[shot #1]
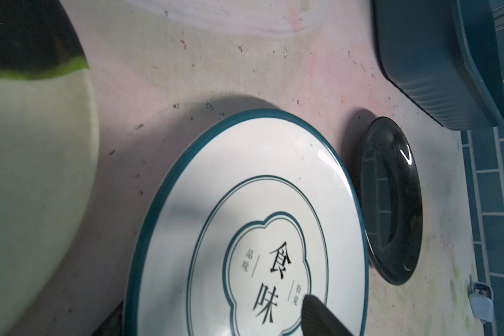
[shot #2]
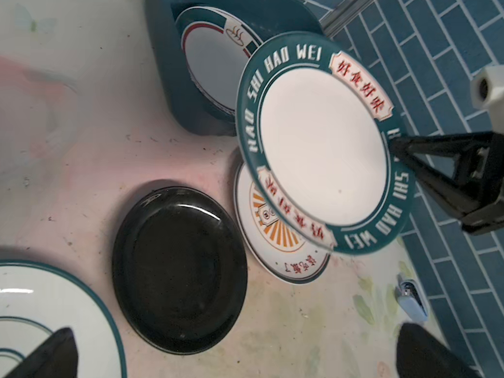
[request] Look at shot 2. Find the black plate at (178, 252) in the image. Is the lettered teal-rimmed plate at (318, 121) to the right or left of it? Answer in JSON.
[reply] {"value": "right"}
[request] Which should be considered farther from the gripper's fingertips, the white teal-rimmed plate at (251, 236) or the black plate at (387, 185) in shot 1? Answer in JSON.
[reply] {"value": "black plate"}
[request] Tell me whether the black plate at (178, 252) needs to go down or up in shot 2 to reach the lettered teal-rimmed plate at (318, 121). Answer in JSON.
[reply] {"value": "up"}
